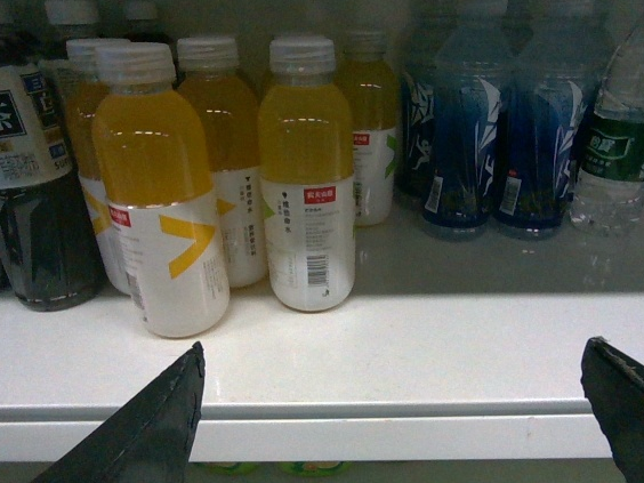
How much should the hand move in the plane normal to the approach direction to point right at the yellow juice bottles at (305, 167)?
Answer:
left: 1.5 inches and down: 1.1 inches
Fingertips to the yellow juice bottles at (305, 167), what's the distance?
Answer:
about 8.4 inches
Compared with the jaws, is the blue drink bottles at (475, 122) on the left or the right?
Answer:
right
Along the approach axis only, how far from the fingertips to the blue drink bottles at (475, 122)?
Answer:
about 13.0 inches
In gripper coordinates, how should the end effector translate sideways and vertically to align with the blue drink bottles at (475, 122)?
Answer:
right: 3.9 inches and down: 1.2 inches
